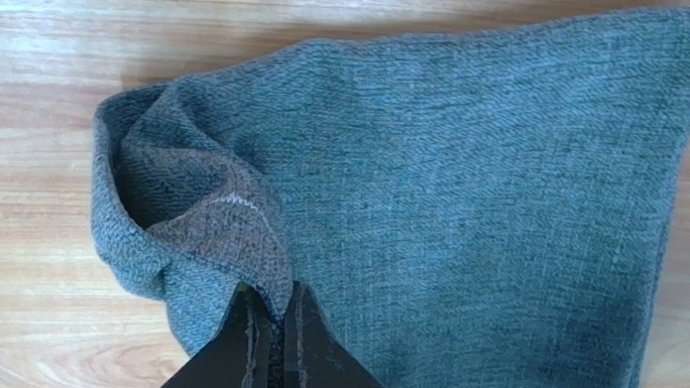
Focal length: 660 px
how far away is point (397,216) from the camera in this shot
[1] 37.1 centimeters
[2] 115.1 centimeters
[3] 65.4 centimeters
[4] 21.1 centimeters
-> 4
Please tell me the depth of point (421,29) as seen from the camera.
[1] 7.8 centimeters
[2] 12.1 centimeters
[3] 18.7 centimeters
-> 3
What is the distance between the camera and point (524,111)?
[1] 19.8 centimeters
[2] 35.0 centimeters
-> 1
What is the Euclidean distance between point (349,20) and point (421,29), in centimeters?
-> 2.1 centimeters
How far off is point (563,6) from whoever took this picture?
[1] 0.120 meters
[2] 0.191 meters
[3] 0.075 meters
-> 2
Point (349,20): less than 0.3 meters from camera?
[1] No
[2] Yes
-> 2
